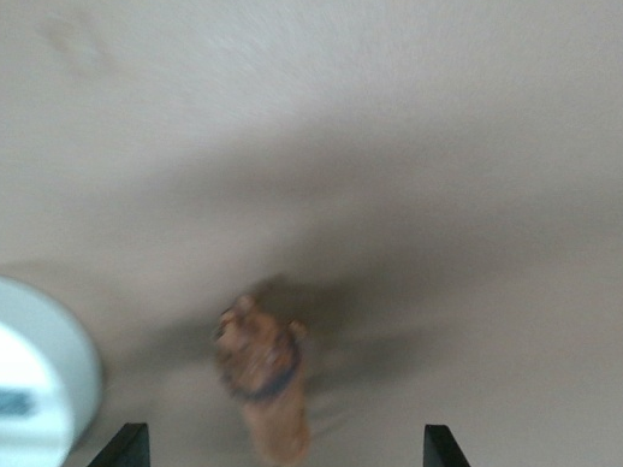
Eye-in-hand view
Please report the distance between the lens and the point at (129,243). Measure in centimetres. Depth: 23.6 cm.
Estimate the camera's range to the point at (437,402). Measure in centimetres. It's roughly 26.5 cm from the lens.
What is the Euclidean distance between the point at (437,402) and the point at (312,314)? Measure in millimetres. Best guess: 93 mm.
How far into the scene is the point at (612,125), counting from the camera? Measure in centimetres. Roughly 22.5 cm.
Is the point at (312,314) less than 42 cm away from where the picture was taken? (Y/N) Y
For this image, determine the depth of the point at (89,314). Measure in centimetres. The point at (89,314) sits about 24.6 cm away.
